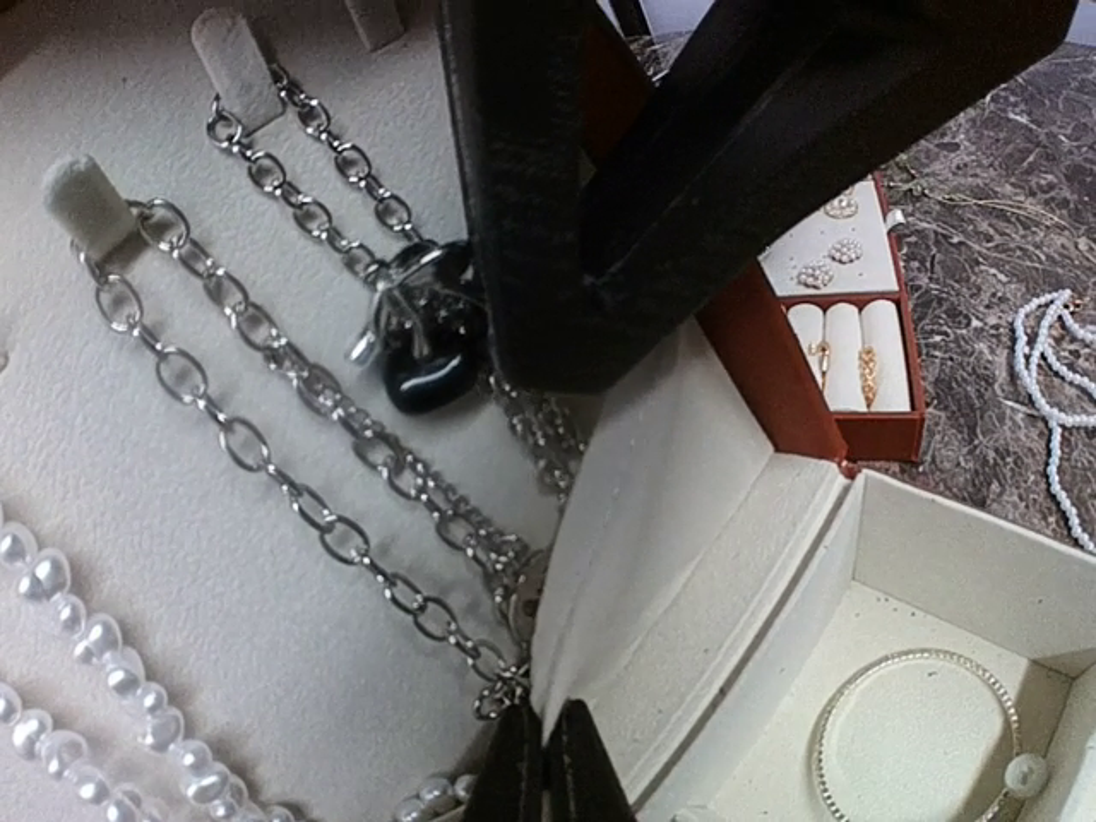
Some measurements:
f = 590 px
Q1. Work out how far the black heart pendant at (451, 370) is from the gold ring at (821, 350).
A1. 0.160 m

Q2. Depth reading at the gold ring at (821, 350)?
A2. 0.191 m

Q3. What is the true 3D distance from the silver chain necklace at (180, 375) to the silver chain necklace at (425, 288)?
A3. 0.035 m

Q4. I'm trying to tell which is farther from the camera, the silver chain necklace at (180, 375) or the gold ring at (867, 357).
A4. the gold ring

